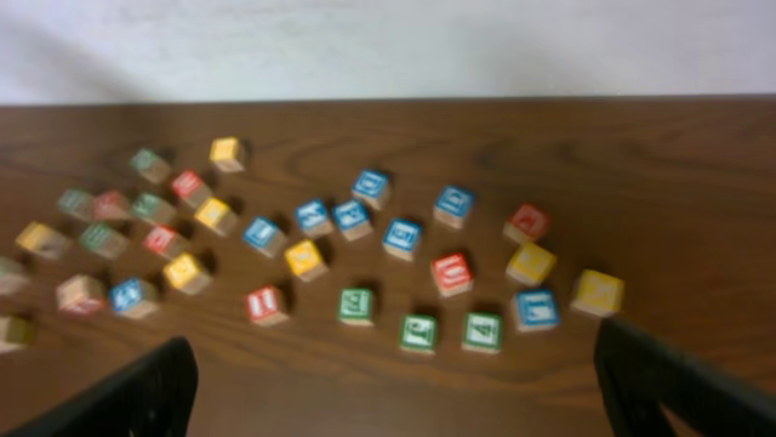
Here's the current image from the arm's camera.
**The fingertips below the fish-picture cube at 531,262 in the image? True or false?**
True.

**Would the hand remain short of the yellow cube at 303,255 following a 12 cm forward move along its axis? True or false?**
true

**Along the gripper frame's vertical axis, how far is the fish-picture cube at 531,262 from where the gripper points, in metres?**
You'd move 0.124 m down.

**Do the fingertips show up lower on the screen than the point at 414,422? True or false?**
False.

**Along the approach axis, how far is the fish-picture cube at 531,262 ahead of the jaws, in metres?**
0.252 m or so.

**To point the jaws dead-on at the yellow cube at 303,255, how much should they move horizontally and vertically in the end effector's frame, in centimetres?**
Go 8.6 cm to the left and 13.8 cm down.

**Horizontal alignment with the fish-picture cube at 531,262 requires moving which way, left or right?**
Right!

